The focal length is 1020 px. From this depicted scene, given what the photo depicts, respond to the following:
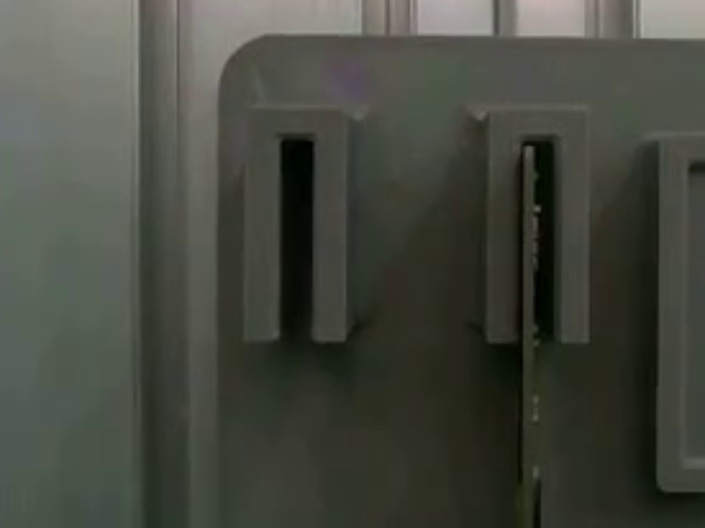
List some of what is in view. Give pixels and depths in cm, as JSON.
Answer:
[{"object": "empty slotted block", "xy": [293, 229], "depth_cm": 15.8}, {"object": "grey holder block", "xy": [567, 224], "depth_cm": 15.2}]

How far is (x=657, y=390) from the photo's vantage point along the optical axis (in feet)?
0.53

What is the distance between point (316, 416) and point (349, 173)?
0.04 metres

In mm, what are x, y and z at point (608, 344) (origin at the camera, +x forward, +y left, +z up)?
(171, -44, -14)

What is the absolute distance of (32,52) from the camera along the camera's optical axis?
0.602 feet

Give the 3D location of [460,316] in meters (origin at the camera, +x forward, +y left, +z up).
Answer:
(0.174, -0.019, -0.009)

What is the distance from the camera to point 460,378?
174 mm

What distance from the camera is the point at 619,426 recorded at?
0.17 m

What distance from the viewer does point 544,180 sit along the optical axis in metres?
0.15

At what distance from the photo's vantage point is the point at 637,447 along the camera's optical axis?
172 mm

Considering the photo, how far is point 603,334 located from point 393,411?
1.50 inches

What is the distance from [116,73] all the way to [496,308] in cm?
8.0

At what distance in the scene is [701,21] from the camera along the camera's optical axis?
0.571 feet

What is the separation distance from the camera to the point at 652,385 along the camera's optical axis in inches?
6.70

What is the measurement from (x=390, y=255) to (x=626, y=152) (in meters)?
0.04
